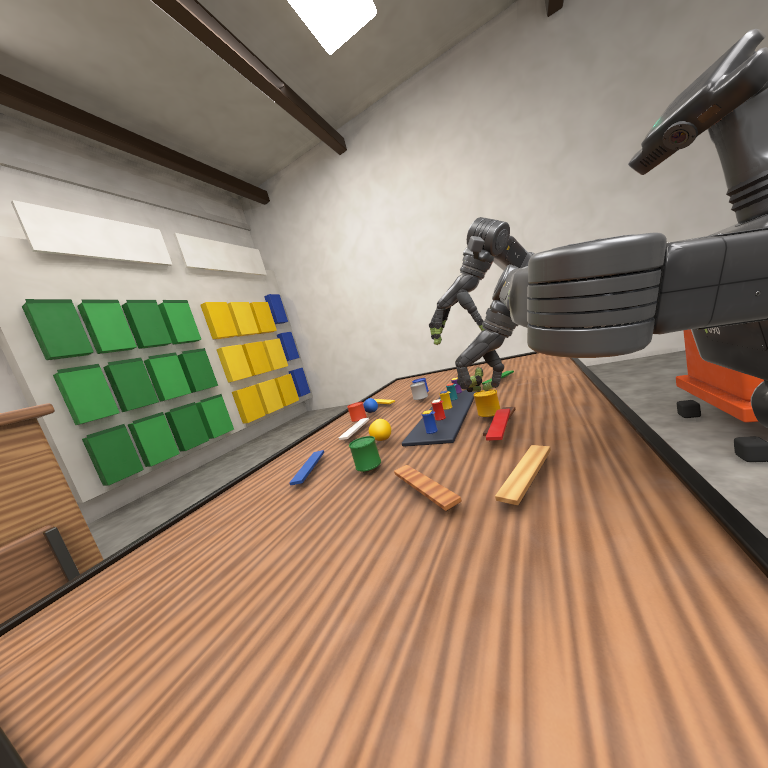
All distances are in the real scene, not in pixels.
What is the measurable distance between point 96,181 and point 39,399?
2918 mm

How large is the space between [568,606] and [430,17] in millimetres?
5387

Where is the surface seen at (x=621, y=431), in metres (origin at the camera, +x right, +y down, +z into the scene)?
(0.419, 0.084, 0.504)

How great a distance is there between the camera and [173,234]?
4.107 m

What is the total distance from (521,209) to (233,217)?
5117mm

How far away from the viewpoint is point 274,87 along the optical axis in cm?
325.2

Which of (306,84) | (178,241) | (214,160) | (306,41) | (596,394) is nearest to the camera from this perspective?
(596,394)

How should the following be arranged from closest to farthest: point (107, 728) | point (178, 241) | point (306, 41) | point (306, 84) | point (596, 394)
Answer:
1. point (107, 728)
2. point (596, 394)
3. point (306, 41)
4. point (306, 84)
5. point (178, 241)

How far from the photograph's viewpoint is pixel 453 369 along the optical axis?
5.200 ft

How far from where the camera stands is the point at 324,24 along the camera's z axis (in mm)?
2954

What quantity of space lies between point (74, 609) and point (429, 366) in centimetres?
473.8

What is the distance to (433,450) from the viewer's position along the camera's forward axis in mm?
633

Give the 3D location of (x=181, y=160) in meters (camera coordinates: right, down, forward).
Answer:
(-2.846, -3.142, 4.018)

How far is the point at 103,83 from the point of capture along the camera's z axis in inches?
120.90

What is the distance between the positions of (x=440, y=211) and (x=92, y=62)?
4.070 metres

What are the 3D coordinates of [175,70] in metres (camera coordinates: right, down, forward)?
(-2.285, -3.436, 3.133)

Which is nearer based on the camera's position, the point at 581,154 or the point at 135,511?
the point at 135,511

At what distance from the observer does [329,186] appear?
192.15 inches

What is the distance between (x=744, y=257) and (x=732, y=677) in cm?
28.9

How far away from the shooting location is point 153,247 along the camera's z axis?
380.2 centimetres

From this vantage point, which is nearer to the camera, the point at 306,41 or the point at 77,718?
the point at 77,718

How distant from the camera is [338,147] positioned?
4.486m

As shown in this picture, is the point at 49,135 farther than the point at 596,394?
Yes
